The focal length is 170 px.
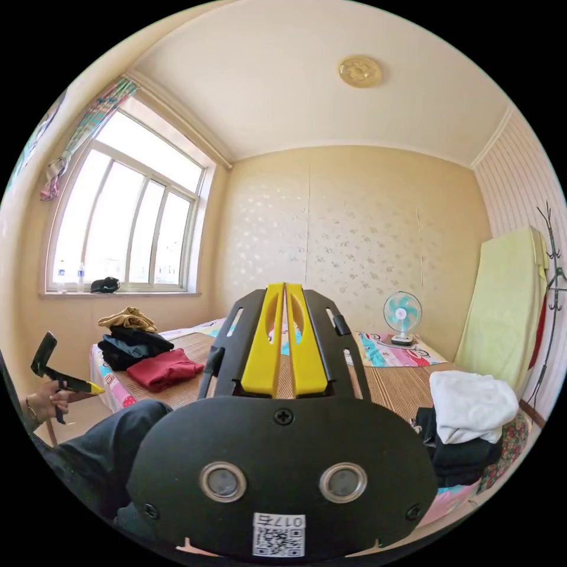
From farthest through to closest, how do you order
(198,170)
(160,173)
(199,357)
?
(198,170) > (160,173) > (199,357)

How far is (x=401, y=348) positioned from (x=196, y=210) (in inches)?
131.04

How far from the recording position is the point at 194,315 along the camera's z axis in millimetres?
2283

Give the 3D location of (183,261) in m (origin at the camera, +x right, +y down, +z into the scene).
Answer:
(-1.574, -0.463, 2.334)

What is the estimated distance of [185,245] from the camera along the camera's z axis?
232.2 cm

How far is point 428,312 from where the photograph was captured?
1.62 meters

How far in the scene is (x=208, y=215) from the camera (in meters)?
2.36

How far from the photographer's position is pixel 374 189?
72.62 inches

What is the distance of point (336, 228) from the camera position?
2.02 meters

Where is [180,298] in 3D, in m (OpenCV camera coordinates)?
(-1.427, 0.109, 2.045)

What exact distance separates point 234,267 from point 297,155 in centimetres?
210.5

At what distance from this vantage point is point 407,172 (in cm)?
167.2

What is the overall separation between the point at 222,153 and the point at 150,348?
10.419 ft

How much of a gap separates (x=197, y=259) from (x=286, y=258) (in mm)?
1363

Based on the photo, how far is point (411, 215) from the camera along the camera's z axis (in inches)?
66.73

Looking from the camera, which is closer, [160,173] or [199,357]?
[199,357]

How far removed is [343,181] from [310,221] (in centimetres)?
78.9

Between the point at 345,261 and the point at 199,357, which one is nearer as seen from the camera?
the point at 199,357

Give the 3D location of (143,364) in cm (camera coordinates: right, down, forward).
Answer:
(-79.3, 41.6, 68.7)

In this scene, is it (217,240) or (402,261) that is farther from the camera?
(217,240)

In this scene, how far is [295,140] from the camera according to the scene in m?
2.02

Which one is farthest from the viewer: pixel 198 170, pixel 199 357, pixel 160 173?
pixel 198 170

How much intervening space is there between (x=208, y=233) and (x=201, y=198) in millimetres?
644
